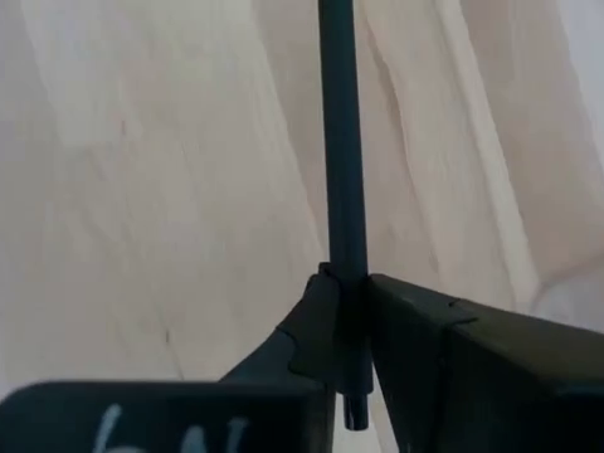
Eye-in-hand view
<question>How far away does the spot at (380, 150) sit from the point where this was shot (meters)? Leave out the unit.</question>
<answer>0.187</answer>
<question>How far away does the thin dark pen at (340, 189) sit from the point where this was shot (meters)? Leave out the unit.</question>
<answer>0.105</answer>
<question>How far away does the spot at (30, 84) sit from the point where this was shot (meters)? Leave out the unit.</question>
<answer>0.174</answer>
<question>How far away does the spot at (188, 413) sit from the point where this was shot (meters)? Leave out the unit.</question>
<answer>0.035</answer>
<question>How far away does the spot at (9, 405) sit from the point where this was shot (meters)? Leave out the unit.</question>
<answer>0.035</answer>
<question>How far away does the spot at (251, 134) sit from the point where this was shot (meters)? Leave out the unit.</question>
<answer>0.182</answer>
